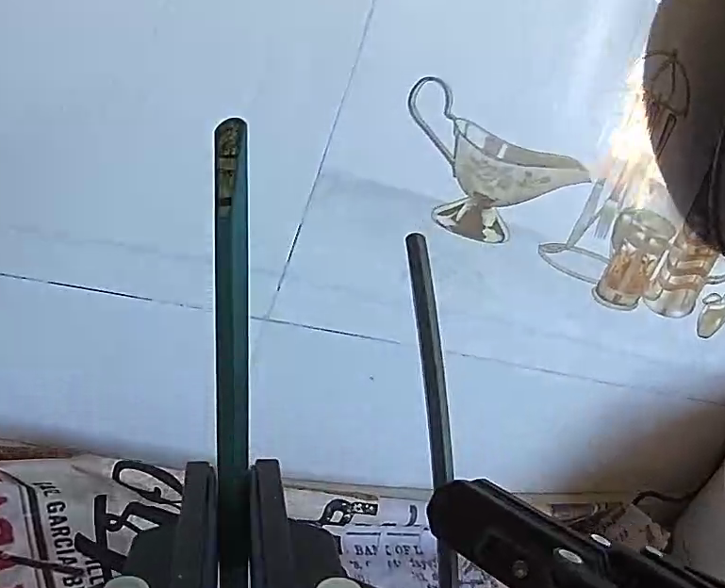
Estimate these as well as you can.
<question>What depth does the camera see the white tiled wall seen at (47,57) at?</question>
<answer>22.1 cm</answer>
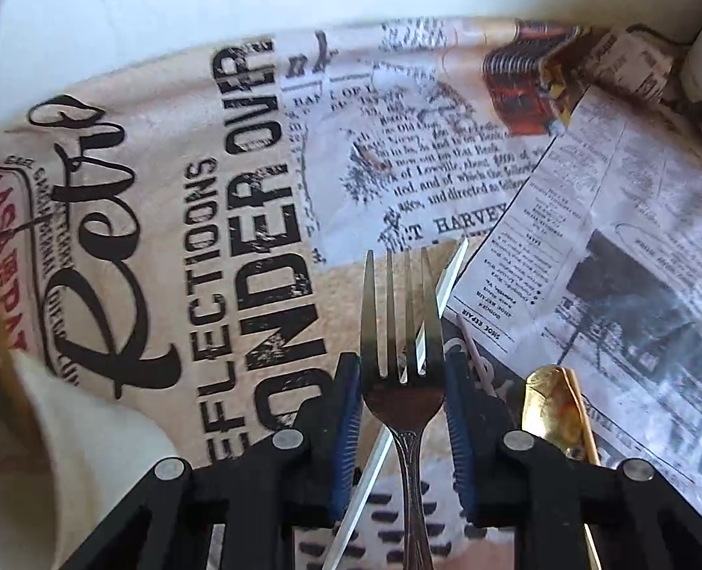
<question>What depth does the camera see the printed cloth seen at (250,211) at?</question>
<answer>22.6 cm</answer>
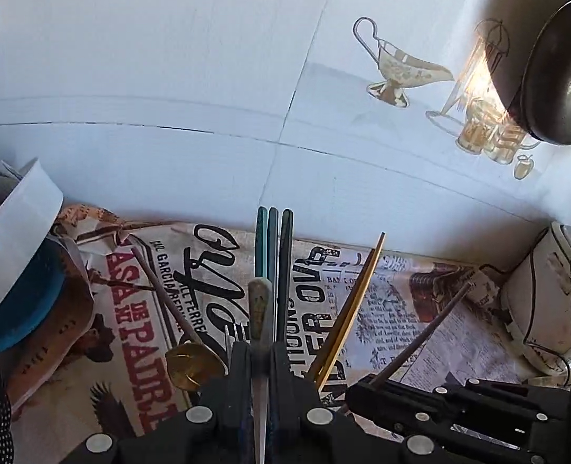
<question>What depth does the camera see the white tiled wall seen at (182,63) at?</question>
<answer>25.7 cm</answer>
